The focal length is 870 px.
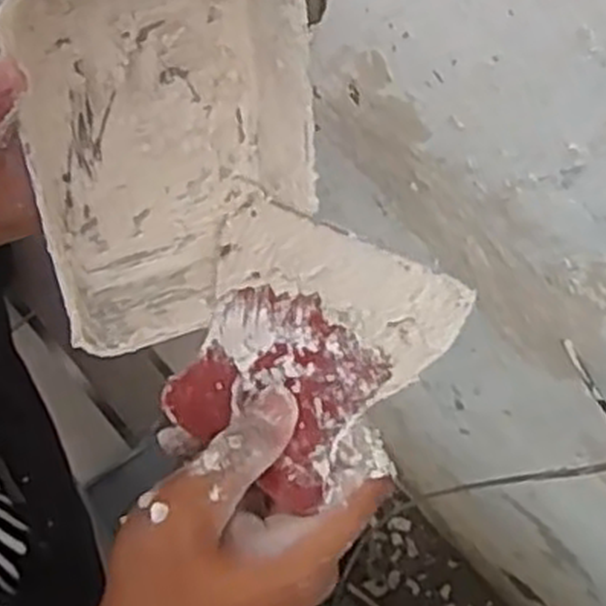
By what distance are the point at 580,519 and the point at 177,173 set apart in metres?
0.529

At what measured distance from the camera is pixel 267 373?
37.4cm

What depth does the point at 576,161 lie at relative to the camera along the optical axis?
385 mm

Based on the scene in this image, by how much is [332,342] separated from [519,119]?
13.2 cm

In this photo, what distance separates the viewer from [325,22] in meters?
0.458

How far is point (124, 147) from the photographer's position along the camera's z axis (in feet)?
1.186

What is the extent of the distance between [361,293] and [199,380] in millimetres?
84

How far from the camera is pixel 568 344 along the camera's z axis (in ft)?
1.753

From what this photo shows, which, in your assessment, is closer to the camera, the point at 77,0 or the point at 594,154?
the point at 77,0

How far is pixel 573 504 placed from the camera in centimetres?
76.3

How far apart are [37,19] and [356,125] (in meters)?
0.249

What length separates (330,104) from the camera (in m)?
0.529

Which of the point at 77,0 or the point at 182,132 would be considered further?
the point at 182,132

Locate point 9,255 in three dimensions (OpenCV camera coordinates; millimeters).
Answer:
(-460, -74, 1331)

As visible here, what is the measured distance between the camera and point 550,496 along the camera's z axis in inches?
31.77

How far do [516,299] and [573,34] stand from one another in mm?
240

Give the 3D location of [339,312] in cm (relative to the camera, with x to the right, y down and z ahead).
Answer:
(1.4, 0.2, 36.2)

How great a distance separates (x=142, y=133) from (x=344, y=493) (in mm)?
162

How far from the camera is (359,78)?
477 millimetres

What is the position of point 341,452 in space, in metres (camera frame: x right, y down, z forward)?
(0.013, 0.054, 0.347)
